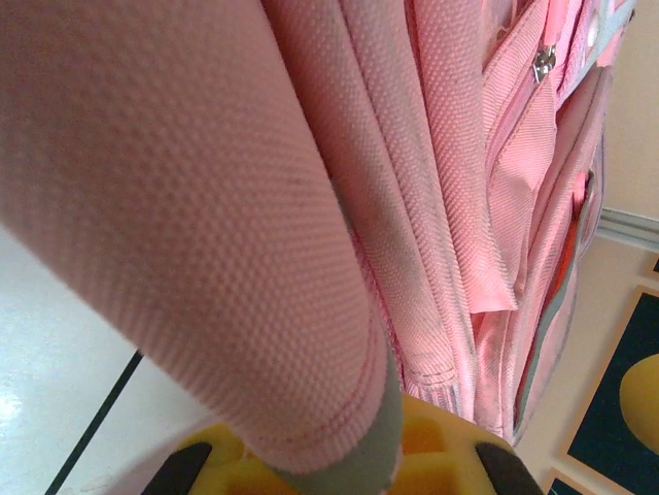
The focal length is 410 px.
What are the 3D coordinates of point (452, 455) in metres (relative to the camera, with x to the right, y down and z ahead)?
(0.019, 0.031, 0.061)

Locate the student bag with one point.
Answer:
[206, 206]

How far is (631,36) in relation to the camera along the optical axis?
43.4 centimetres

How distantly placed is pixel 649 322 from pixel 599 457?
0.24 meters

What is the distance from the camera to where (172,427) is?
0.534ft

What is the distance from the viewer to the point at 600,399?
67.5 cm

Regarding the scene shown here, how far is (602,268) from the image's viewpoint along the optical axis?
748 millimetres

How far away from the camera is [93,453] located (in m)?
0.14

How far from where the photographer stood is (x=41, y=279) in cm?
10.9

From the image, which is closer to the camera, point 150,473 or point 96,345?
point 96,345

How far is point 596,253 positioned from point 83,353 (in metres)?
0.86

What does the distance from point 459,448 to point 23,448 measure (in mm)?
130

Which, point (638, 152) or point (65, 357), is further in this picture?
point (638, 152)

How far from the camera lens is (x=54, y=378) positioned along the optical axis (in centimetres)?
12.1

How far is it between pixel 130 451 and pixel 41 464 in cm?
3.0

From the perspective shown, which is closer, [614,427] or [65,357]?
[65,357]

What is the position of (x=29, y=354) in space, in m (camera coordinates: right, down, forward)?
(-0.084, 0.029, 0.114)

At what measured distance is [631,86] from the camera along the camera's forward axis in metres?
0.49
